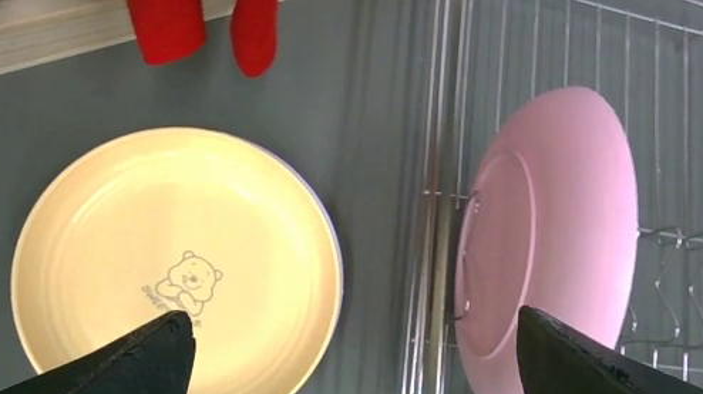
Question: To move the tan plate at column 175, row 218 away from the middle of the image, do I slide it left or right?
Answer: left

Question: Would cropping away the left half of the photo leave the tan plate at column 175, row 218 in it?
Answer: no

